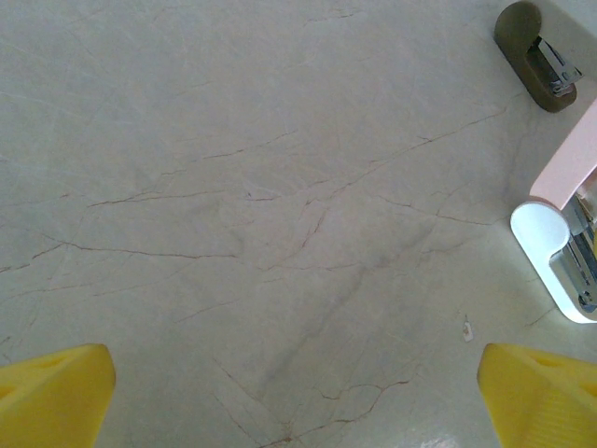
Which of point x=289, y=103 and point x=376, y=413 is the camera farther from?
Point x=289, y=103

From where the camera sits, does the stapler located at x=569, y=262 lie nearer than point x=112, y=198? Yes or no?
No

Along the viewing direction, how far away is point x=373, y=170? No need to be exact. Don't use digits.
Seventeen centimetres

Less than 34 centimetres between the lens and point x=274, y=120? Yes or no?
Yes

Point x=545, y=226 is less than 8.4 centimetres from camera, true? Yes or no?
No

